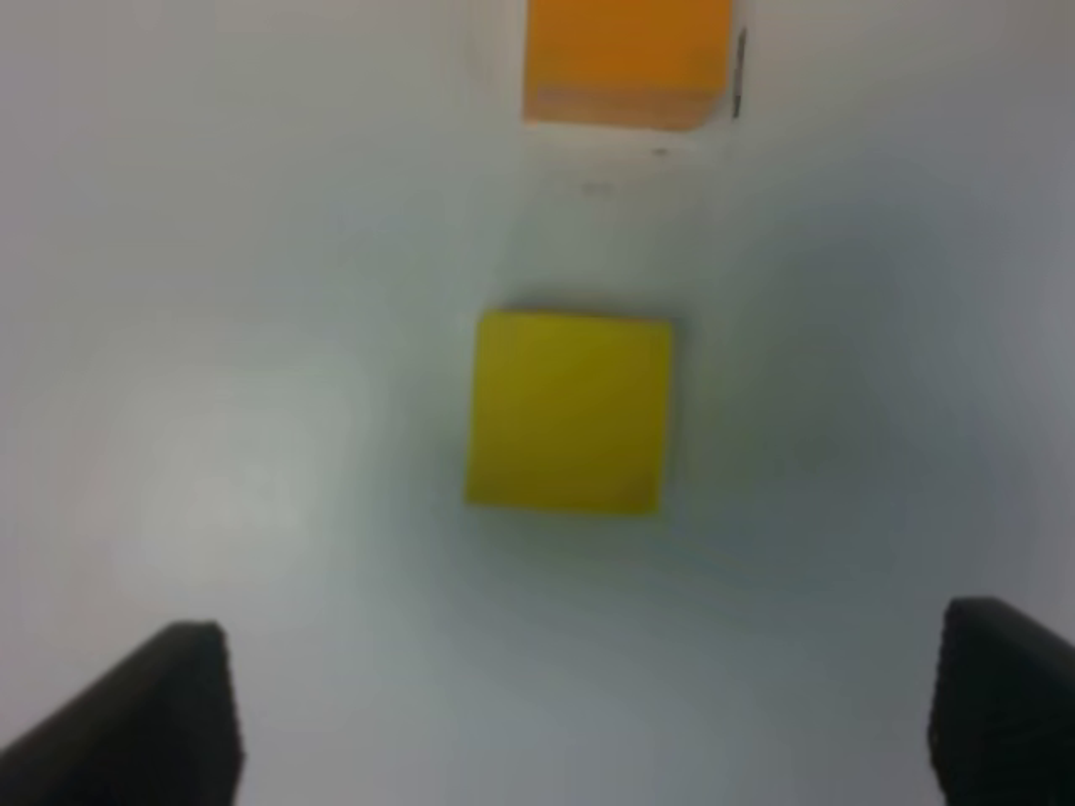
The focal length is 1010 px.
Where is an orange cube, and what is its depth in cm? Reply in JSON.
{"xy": [630, 57], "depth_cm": 19.4}
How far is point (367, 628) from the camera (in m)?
0.234
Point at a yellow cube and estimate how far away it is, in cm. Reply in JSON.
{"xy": [571, 412], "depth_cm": 19.9}
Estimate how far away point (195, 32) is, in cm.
23.1
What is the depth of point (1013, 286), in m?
0.238
